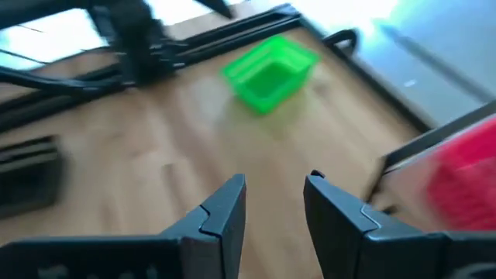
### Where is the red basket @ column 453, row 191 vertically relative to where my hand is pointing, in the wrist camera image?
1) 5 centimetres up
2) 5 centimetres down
2)

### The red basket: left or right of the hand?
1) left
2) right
2)

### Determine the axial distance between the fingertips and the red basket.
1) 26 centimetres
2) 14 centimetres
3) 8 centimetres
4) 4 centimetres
3)

